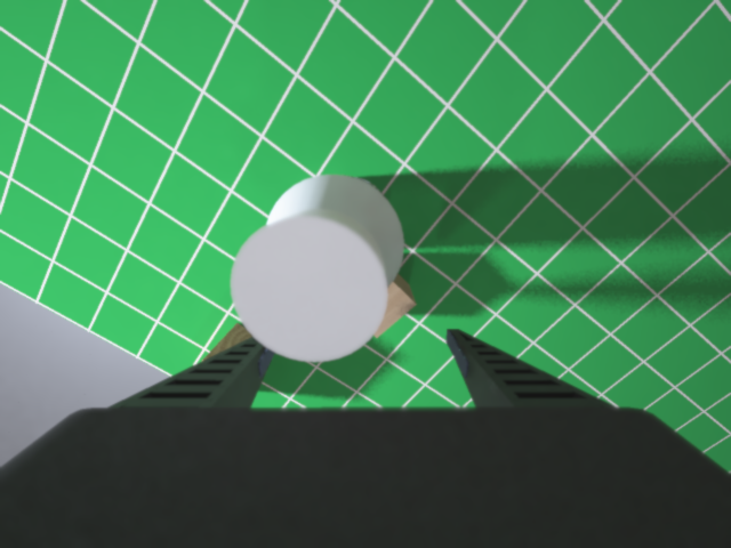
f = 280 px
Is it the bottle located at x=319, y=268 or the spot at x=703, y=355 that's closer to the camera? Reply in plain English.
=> The bottle located at x=319, y=268, by the look of it.
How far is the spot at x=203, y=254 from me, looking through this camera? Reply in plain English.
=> Approximately 0.186 m.
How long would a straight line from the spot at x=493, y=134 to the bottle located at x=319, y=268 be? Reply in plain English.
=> Somewhere around 0.157 m.
